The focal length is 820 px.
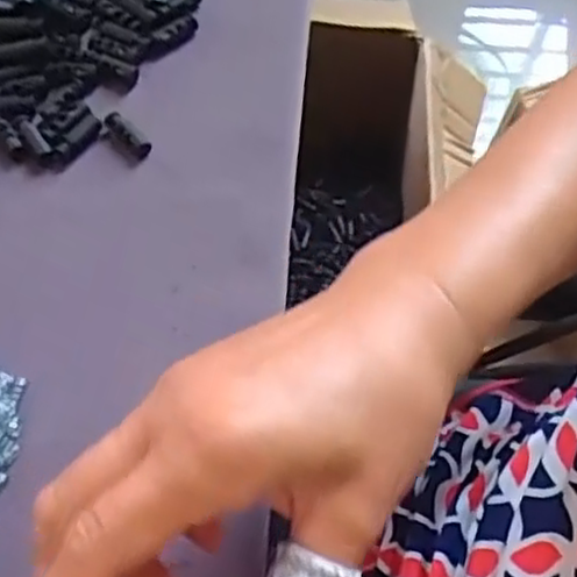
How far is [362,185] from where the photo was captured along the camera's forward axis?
34.85 inches

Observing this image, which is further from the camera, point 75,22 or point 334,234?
point 334,234

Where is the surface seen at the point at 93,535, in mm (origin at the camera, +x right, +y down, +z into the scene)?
(-50, 64, 210)

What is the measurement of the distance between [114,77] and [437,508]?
25.1 cm

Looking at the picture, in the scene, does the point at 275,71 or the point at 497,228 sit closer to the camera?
the point at 497,228

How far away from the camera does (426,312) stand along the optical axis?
0.817 ft

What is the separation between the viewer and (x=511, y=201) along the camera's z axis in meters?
0.281

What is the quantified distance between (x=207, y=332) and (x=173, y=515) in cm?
14.6

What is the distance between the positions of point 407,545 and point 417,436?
0.130 m

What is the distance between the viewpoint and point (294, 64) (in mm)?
430

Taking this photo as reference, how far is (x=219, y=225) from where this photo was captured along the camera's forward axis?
37.7cm

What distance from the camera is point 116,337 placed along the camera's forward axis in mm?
350

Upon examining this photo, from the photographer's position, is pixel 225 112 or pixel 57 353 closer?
pixel 57 353

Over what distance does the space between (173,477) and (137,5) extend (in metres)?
0.285

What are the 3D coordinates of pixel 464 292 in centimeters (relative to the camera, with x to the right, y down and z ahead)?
(5.5, 0.1, 25.5)

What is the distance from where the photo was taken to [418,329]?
0.246 m

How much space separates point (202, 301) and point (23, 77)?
0.142 meters

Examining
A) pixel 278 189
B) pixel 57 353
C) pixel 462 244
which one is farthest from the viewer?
pixel 278 189

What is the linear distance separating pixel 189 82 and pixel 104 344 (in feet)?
0.463

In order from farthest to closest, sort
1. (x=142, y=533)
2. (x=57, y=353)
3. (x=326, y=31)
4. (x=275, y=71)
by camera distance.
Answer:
1. (x=326, y=31)
2. (x=275, y=71)
3. (x=57, y=353)
4. (x=142, y=533)

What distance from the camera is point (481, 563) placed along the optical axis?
0.906ft

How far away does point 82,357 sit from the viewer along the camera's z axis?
0.343 meters

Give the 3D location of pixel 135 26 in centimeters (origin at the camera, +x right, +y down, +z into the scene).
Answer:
(-7.3, -12.6, 41.8)
